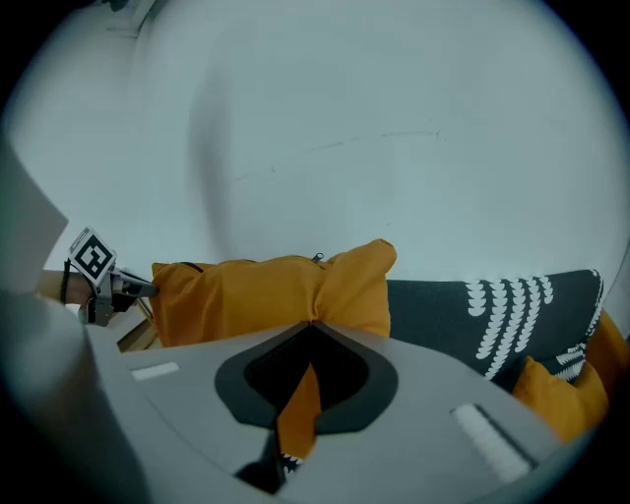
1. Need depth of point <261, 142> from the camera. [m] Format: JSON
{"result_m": 0.284}
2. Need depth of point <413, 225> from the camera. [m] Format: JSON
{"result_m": 0.251}
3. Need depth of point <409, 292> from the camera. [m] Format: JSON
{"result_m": 0.281}
